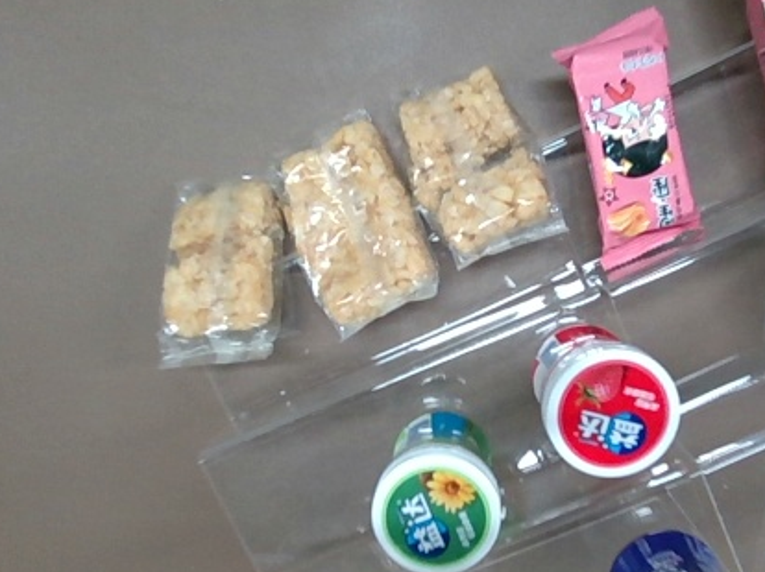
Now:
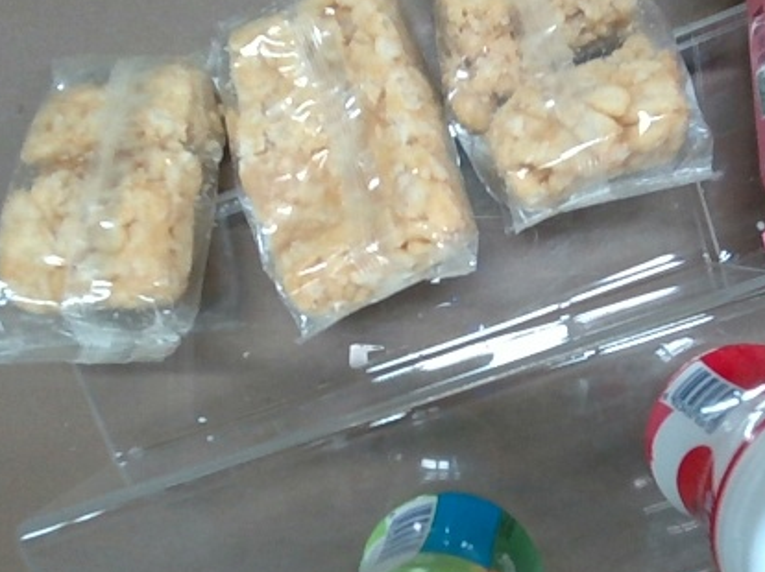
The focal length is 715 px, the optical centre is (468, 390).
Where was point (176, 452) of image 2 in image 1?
[265, 415]
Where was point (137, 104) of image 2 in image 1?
[233, 210]
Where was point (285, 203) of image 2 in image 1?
[324, 261]
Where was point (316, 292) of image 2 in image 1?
[348, 312]
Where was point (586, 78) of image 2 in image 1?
[490, 180]
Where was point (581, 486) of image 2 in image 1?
[518, 416]
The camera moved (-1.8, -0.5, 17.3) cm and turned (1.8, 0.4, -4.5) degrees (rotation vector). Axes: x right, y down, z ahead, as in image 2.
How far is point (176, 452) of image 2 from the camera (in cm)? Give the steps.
In image 1: (265, 415)
Lens distortion: small
Without the rotation = (265, 415) rotated by (-1.8, -0.4, 4.5) degrees = (257, 421)
Parallax in x = 257 − 176 = 81 px
Pixels from centre = 257 − 468 = -211 px
Depth = (focal length × move right − pixels from centre × move ahead) ÷ parallax = (715 × (-1.8) − (-211) × 17.3) ÷ 81 = (-1287 − (-3650.3)) ÷ 81 = 2363.3 ÷ 81 = 29.2 cm
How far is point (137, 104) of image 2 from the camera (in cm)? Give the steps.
In image 1: (233, 210)
Lens distortion: small
Without the rotation = (233, 210) rotated by (-1.8, -0.4, 4.5) degrees = (243, 215)
Parallax in y = 215 − 104 = 111 px
Pixels from centre = 215 − 390 = -175 px
Depth = (focal length × move down − pixels from centre × move ahead) ÷ parallax = (715 × (-0.5) − (-175) × 17.3) ÷ 111 = (-357.5 − (-3027.5)) ÷ 111 = 2670 ÷ 111 = 24.1 cm
